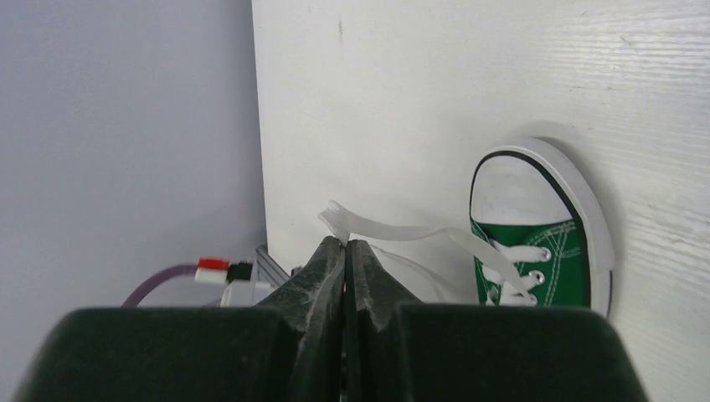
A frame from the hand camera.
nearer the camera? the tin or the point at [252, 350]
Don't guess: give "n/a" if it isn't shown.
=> n/a
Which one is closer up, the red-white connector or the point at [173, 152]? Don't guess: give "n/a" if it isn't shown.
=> red-white connector
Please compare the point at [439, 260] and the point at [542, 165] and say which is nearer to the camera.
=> point at [542, 165]
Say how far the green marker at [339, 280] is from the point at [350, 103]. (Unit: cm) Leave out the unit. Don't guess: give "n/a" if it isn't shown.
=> n/a
